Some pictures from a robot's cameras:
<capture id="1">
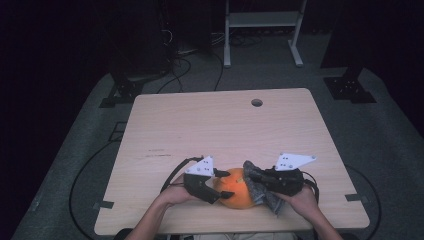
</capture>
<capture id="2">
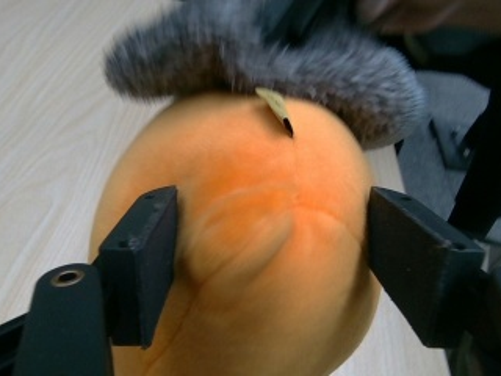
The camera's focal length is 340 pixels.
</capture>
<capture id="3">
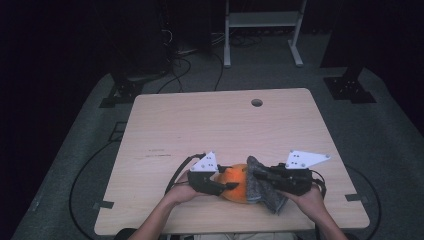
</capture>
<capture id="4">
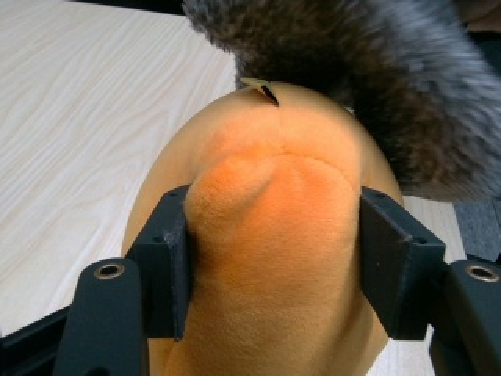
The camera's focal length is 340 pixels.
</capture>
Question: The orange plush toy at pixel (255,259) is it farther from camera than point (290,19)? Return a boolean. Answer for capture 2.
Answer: False

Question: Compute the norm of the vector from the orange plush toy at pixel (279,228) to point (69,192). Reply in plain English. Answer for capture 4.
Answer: About 0.200 meters, straight-line.

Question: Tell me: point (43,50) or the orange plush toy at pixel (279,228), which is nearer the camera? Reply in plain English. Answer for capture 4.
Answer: Closer: the orange plush toy at pixel (279,228)

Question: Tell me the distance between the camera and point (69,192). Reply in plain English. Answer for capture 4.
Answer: 0.232 meters or so.

